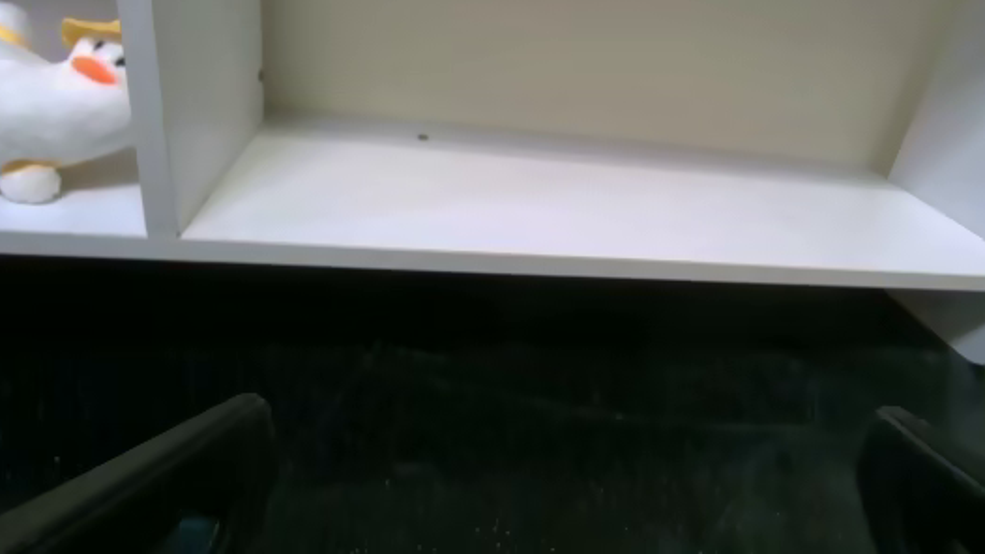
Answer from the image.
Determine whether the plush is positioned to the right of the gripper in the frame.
No.
